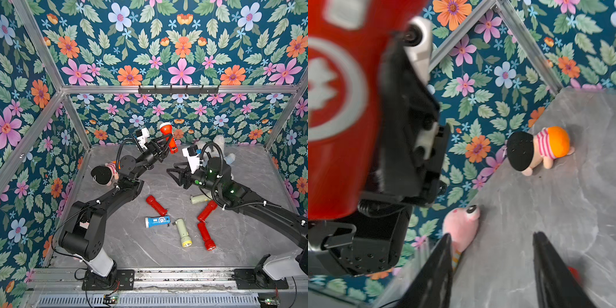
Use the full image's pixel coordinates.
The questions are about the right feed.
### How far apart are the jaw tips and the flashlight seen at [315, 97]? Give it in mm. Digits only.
89

